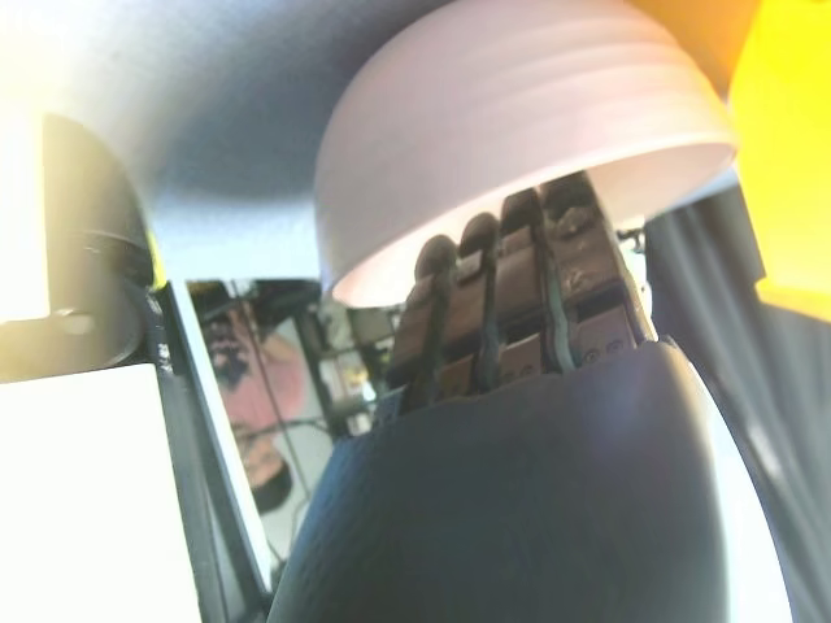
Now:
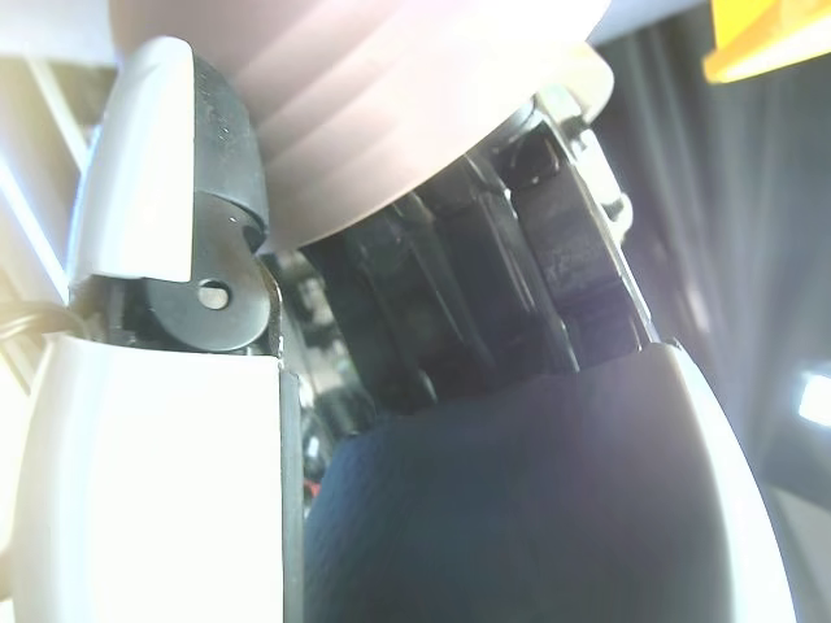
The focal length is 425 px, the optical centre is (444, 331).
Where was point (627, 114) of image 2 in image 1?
[671, 278]
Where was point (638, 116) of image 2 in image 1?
[682, 279]
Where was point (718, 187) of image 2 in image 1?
[775, 344]
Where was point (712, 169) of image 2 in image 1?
[765, 326]
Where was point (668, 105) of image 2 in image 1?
[710, 270]
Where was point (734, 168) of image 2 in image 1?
[788, 325]
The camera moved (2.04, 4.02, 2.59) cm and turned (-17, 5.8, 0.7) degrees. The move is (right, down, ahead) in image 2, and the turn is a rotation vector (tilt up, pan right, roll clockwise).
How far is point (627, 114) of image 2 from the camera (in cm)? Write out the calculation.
Match in image 1: (671, 278)
Lens distortion: small
With the camera's turn undone = (671, 278) rotated by (17, -5.8, -0.7) degrees = (633, 144)
Parallax in y = 144 - 114 = 30 px
Pixels from centre = 144 - 331 = -187 px
Depth = (focal length · move down - pixels from centre · move ahead) / parallax = (425 · 4.02 - (-187) · 2.59) / 30 = (1708.5 - (-484.33)) / 30 = 2192.83 / 30 = 73.1 cm
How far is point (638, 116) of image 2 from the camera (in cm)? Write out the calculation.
Match in image 1: (682, 279)
Lens distortion: small
With the camera's turn undone = (682, 279) rotated by (17, -5.8, -0.7) degrees = (644, 146)
Parallax in y = 146 - 116 = 30 px
Pixels from centre = 146 - 331 = -185 px
Depth = (focal length · move down - pixels from centre · move ahead) / parallax = (425 · 4.02 - (-185) · 2.59) / 30 = (1708.5 - (-479.15)) / 30 = 2187.65 / 30 = 72.9 cm
